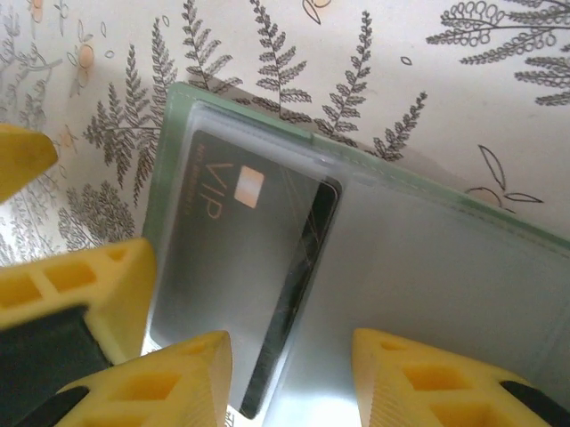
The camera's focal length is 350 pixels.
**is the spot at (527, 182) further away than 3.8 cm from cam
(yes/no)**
yes

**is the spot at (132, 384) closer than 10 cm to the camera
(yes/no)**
yes

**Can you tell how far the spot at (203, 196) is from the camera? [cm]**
12 cm

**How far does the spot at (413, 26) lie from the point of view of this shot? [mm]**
88 mm

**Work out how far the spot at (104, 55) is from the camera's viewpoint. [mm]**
158 mm

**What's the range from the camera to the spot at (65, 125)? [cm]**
18 cm

